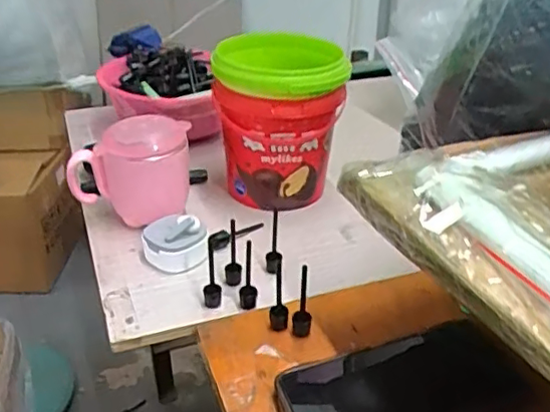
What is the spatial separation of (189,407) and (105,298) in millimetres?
834

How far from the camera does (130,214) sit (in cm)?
65.0

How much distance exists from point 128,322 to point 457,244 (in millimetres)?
272

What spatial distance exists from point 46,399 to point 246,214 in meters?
0.957

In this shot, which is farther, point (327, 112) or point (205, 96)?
point (205, 96)

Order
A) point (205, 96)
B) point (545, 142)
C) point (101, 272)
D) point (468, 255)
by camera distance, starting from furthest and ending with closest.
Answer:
point (205, 96), point (101, 272), point (545, 142), point (468, 255)

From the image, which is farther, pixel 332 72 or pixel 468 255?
pixel 332 72

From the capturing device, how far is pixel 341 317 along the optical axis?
1.553 ft

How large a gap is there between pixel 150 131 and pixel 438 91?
26.6 centimetres

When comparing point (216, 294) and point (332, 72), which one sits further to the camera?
point (332, 72)

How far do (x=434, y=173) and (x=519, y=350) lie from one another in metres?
0.129

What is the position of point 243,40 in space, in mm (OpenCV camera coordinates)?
(-32, -169, 607)

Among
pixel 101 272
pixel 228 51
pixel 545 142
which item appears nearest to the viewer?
pixel 545 142

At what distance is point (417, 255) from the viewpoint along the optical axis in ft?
1.142

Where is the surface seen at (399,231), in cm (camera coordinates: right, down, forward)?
(7.7, 1.5, 36.2)

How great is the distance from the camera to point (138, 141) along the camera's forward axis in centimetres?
55.0

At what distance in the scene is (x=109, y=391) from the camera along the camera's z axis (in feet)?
4.356

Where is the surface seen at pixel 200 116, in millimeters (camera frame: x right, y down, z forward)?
(-87, -104, 699)

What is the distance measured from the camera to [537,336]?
0.885ft

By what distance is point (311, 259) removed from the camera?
0.567 m

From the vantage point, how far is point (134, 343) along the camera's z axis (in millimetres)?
468

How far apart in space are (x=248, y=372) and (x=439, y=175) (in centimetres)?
19.5

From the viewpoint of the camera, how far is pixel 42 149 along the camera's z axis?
65.80 inches
